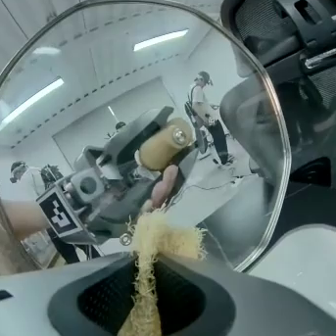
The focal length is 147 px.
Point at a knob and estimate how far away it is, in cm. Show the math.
Location: (161, 147)
Edges: (142, 166), (189, 125)
Span in pixels = √((189 − 142)² + (166 − 125)²) = 62 px
Physical span ≈ 6.3 cm
Depth = focal length × physical span ÷ span in pixels = 147 × 6.3 ÷ 62 = 14.9 cm
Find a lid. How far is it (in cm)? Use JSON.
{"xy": [132, 100], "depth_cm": 389.6}
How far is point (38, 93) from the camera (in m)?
1.782
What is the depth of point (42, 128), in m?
3.424
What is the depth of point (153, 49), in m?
2.905
